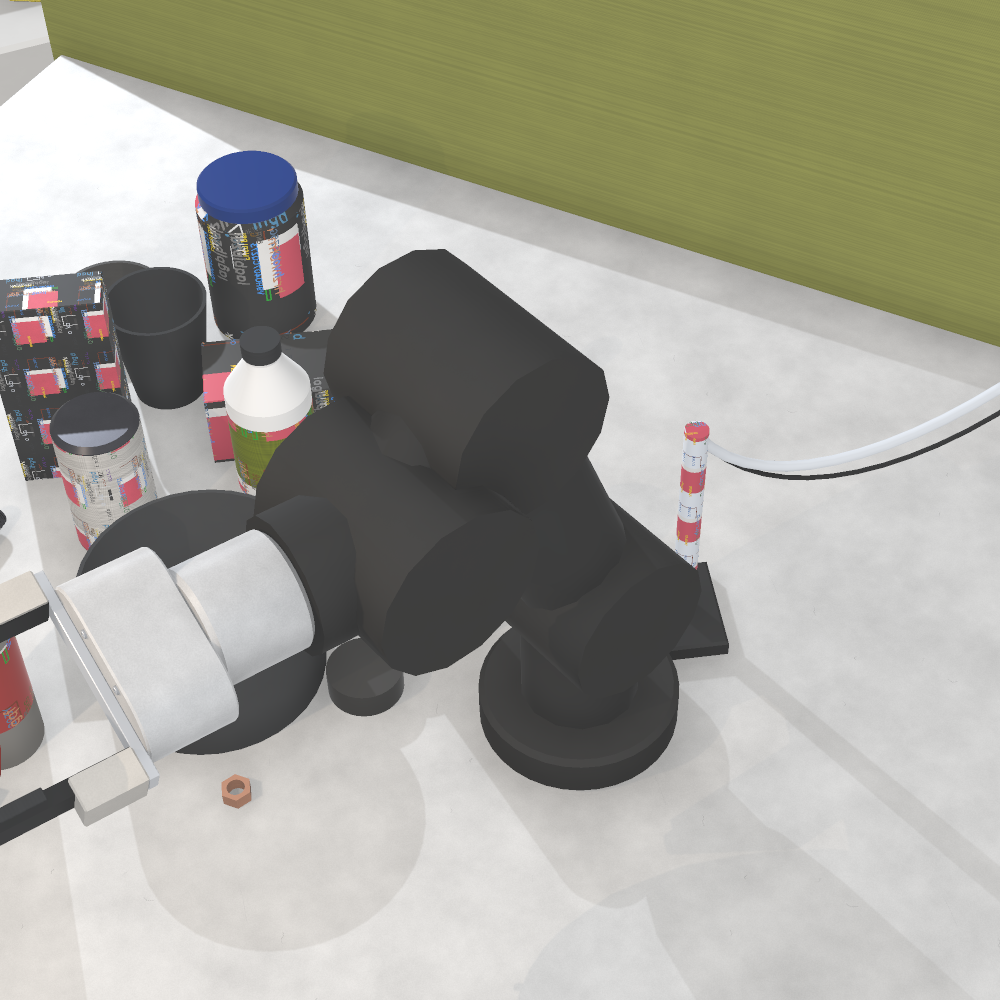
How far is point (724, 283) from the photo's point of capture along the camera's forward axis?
1.66 meters

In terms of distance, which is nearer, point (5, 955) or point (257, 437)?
point (5, 955)

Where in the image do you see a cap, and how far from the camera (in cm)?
(362, 680), 133.8 cm

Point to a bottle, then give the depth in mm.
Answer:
[263,402], 1394 mm

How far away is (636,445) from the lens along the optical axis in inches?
60.02

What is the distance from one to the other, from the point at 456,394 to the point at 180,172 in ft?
2.95

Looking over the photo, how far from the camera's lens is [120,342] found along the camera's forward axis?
150.7cm

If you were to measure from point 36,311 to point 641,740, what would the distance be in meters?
0.54

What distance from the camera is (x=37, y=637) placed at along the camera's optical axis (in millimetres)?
1399

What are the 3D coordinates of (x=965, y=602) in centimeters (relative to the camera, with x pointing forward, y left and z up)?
(140.6, -34.8, -7.7)

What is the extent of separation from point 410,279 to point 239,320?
602 millimetres

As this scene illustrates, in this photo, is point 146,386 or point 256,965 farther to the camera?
point 146,386

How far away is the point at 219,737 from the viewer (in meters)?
1.31

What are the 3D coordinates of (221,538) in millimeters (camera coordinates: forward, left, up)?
(1400, 207, -29)

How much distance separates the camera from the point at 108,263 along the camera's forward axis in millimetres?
1641

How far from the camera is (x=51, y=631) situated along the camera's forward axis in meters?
1.40

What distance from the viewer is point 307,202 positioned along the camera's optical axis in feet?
5.74

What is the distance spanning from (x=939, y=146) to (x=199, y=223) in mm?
600

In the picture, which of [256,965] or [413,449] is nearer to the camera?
[413,449]
